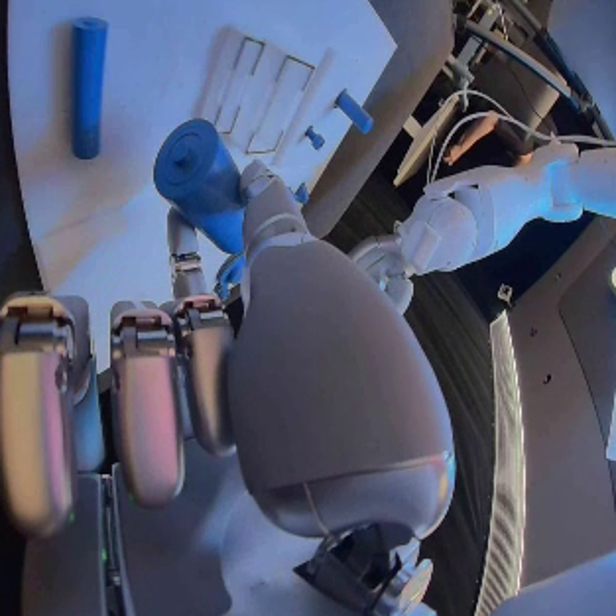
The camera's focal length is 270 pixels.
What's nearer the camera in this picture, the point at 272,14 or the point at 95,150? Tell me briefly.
That would be the point at 95,150.
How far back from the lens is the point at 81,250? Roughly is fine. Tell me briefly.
Depth: 13 cm.
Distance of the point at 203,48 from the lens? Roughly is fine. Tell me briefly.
About 11 cm from the camera.
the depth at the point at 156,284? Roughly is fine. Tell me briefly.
Depth: 24 cm.
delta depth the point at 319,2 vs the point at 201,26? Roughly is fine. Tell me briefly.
I'd say 5 cm.
